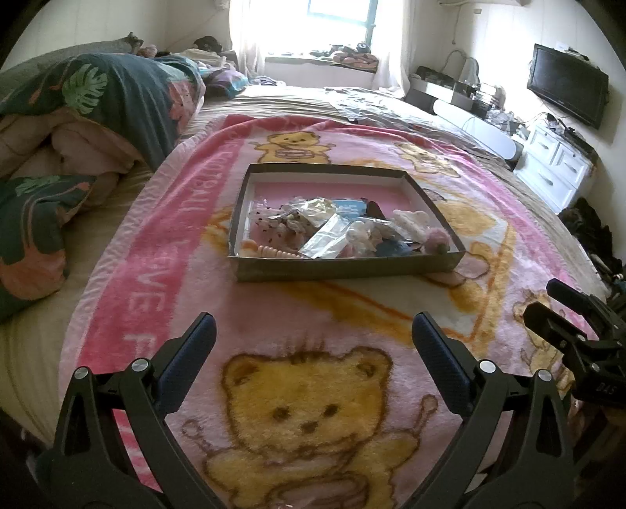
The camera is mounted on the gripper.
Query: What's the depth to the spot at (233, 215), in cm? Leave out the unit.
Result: 28.7
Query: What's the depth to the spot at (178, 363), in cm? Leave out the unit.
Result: 7.2
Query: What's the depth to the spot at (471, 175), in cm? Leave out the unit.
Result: 59.6
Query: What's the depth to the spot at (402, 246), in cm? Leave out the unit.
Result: 29.2
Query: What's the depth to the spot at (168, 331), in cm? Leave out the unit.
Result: 20.3
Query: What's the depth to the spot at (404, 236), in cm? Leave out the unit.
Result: 32.7
